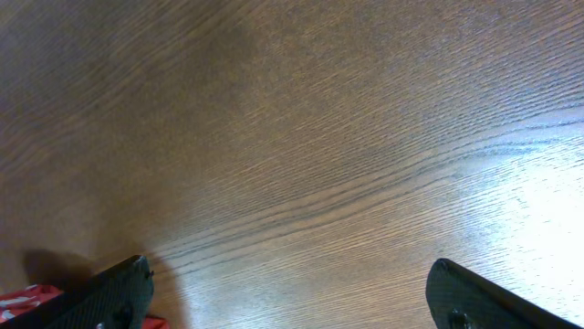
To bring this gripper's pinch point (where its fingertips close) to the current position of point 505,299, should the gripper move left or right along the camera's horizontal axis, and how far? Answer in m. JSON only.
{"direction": "right", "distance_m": 0.049}

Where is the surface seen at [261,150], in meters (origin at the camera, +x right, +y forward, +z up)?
(-0.023, 0.241, 0.011)

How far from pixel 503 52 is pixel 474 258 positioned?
14.9cm

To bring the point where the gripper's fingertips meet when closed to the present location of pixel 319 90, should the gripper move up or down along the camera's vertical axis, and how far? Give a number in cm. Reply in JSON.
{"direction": "up", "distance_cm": 8.8}

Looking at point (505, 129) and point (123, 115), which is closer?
point (505, 129)

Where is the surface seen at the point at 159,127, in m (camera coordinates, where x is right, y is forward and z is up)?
(-0.113, 0.256, 0.031)

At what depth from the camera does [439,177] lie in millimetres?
215

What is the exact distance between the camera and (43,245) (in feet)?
1.102

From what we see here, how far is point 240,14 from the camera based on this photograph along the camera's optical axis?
8.41 inches

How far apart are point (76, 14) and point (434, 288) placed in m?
0.314

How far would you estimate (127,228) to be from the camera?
29.8 cm

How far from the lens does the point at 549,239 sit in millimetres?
211

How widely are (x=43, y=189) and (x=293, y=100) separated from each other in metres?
0.287

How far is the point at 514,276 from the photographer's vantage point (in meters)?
0.224

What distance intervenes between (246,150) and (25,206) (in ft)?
0.903

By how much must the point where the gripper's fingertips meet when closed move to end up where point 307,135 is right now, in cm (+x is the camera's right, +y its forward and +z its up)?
(1.4, 13.4, 5.6)

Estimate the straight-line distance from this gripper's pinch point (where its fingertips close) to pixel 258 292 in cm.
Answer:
21.1

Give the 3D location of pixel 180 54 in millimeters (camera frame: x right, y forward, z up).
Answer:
(-86, 233, 86)

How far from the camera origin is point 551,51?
0.588 ft

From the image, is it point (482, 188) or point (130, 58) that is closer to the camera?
point (482, 188)

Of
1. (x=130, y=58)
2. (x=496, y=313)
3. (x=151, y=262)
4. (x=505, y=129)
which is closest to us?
(x=496, y=313)

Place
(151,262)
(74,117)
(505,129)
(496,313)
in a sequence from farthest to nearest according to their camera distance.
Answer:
1. (151,262)
2. (74,117)
3. (505,129)
4. (496,313)

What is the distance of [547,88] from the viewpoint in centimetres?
18.5

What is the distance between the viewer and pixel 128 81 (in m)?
0.250

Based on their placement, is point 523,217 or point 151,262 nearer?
point 523,217

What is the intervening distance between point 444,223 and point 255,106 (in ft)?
0.558

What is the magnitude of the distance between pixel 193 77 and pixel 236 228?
135mm
